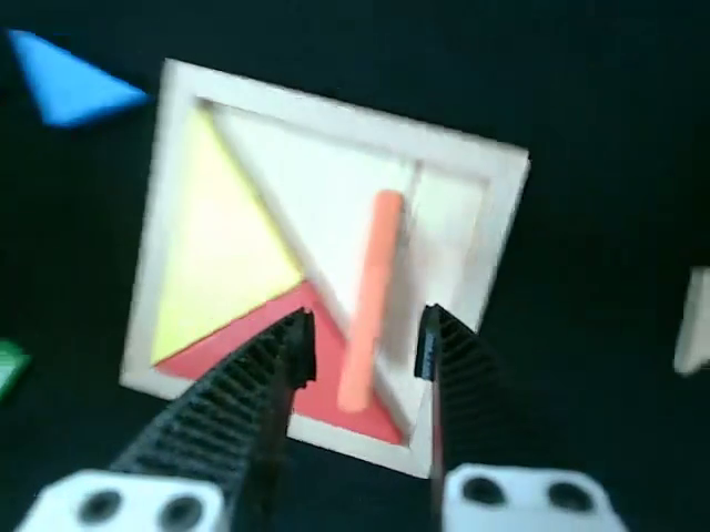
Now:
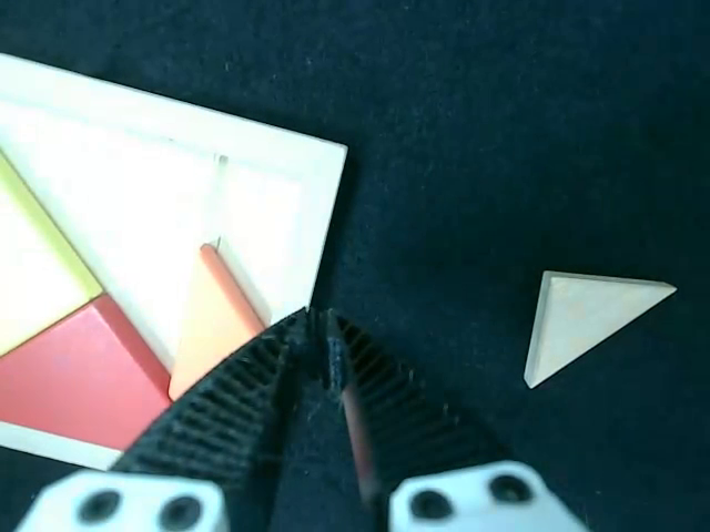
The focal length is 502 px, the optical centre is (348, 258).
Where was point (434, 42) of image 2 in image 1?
[609, 62]
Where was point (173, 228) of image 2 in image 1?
[369, 223]
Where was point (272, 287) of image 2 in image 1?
[452, 276]
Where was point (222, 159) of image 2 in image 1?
[418, 163]
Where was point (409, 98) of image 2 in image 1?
[586, 108]
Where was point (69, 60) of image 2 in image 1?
[295, 82]
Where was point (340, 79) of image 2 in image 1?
[525, 93]
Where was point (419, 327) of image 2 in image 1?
[589, 317]
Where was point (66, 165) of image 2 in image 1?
[283, 168]
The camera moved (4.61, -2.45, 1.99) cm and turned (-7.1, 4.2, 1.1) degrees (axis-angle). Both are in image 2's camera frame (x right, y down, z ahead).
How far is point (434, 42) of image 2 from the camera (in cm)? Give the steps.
Same point in image 1: (609, 62)
Lens distortion: small
Corrected for the turn = (609, 62) rotated by (7.1, -4.2, -1.1) degrees = (573, -10)
Disparity in x = 573 - 434 = 139 px
Pixels from centre = 573 - 348 = 225 px
Depth = (focal length * move right - pixels from centre * move ahead) / disparity = (502 * 4.61 - 225 * 1.99) / 139 = (2314.22 - 447.75) / 139 = 1866.47 / 139 = 13.4 cm
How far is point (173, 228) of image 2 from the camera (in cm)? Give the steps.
Same point in image 1: (369, 223)
Lens distortion: small
Corrected for the turn = (369, 223) rotated by (7.1, -4.2, -1.1) degrees = (331, 160)
Disparity in x = 331 - 173 = 158 px
Pixels from centre = 331 - 348 = -17 px
Depth = (focal length * move right - pixels from centre * move ahead) / disparity = (502 * 4.61 - (-17) * 1.99) / 158 = (2314.22 - (-33.83)) / 158 = 2348.05 / 158 = 14.9 cm
